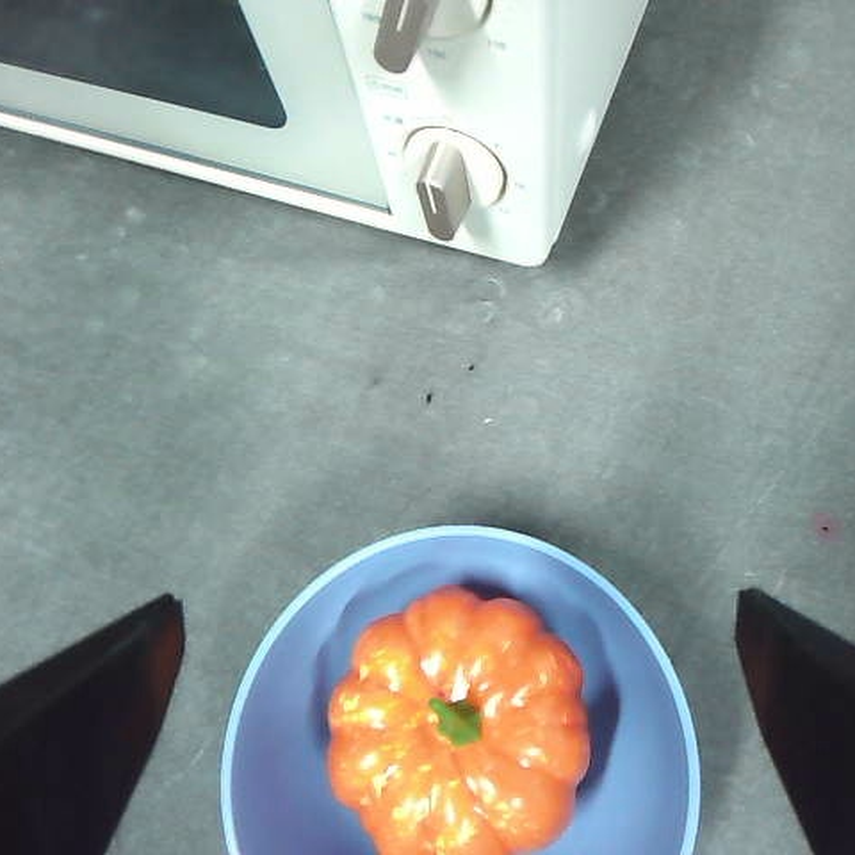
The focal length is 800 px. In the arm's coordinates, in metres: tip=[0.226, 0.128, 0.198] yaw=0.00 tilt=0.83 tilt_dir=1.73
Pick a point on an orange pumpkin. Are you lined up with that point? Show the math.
Orange pumpkin: pixel (458, 722)
Spot straight below the gripper: (524, 705)
Offset right in the picture ≈ -0.019 m
Offset up in the picture ≈ -0.005 m
Picture right, in the arm's axes = (cos(yaw), sin(yaw)) = (cos(0.00), sin(0.00)) = (1.000, 0.000)
Picture up, in the arm's axes = (-sin(yaw), cos(yaw)) = (0.000, 1.000)
Move = offset right × picture right + offset up × picture up = -0.019 × (1.000, 0.000) + (-0.005) × (0.000, 1.000) = (-0.019, -0.005) m
Target = tip + move = (0.226, 0.128) + (-0.019, -0.005) = (0.207, 0.123) m
Length of the move = √((-0.019)² + (-0.005)²) = 0.01965 m
Lined up (within 0.02 m)? 0.01965 < 0.02, so yes
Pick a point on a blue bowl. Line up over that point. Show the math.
Blue bowl: pixel (294, 661)
Spot straight below the gripper: (524, 705)
Offset right in the picture ≈ -0.074 m
Offset up in the picture ≈ 0.015 m
Picture right, in the arm's axes = (cos(yaw), sin(yaw)) = (cos(0.00), sin(0.00)) = (1.000, 0.000)
Picture up, in the arm's axes = (-sin(yaw), cos(yaw)) = (0.000, 1.000)
Move = offset right × picture right + offset up × picture up = -0.074 × (1.000, 0.000) + 0.015 × (0.000, 1.000) = (-0.074, 0.015) m
Target = tip + move = (0.226, 0.128) + (-0.074, 0.015) = (0.152, 0.143) m
Length of the move = √((-0.074)² + 0.015²) = 0.076 m
Lined up before the move (within 0.02 m)? 0.076 ≥ 0.02, so no
